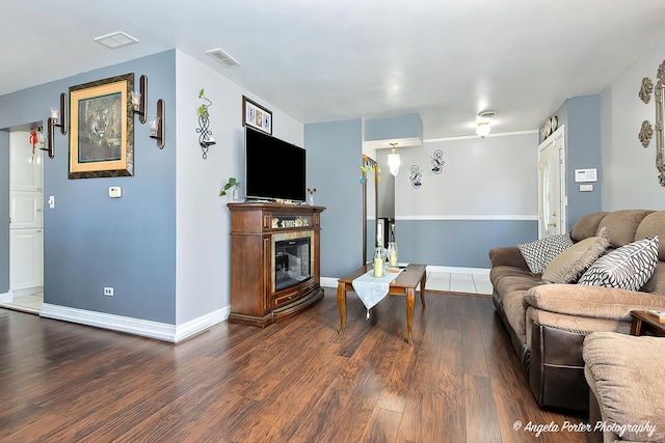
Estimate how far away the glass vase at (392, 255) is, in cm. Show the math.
Edges: (392, 241), (392, 267)
Real size ≈ 26.5 cm
Size in the image = 267 - 241 = 26 px
Focal length ≈ 330 px
Distance from the camera = focal length * real size / size in the image = 330 * 26.5 / 26 = 336.3 cm
